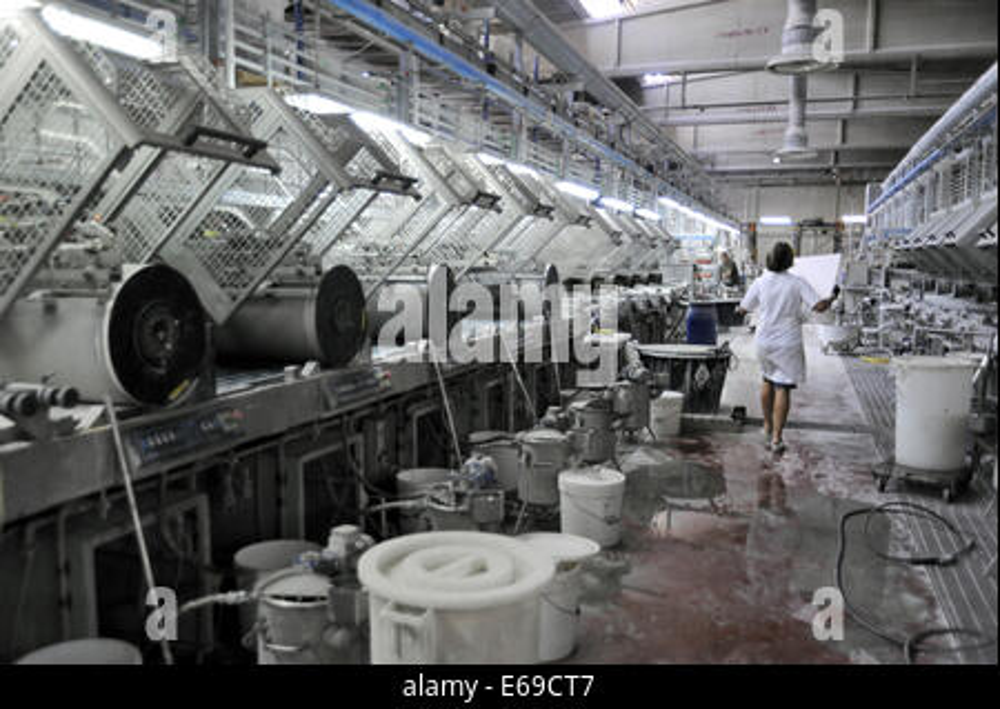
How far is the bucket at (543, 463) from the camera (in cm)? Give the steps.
Edges: (544, 429), (544, 506)
Real size ≈ 39.4 cm
Apparent size = 506 − 429 = 77 px
Focal length ≈ 790 px
Depth = focal length × real size / apparent size = 790 × 39.4 / 77 = 404.2 cm
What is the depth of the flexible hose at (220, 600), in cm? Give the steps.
Edges: (178, 607), (253, 595)
Real size ≈ 22.4 cm
Apparent size = √((253 − 178)² + (607 − 595)²) = 76 px
Depth = focal length × real size / apparent size = 790 × 22.4 / 76 = 232.8 cm
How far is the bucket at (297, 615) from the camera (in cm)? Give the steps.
Edges: (292, 566), (292, 663)
Real size ≈ 28.9 cm
Apparent size = 663 − 566 = 97 px
Depth = focal length × real size / apparent size = 790 × 28.9 / 97 = 235.4 cm
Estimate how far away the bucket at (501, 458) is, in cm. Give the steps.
Edges: (505, 432), (505, 491)
Real size ≈ 34.2 cm
Apparent size = 491 − 432 = 59 px
Depth = focal length × real size / apparent size = 790 × 34.2 / 59 = 457.9 cm
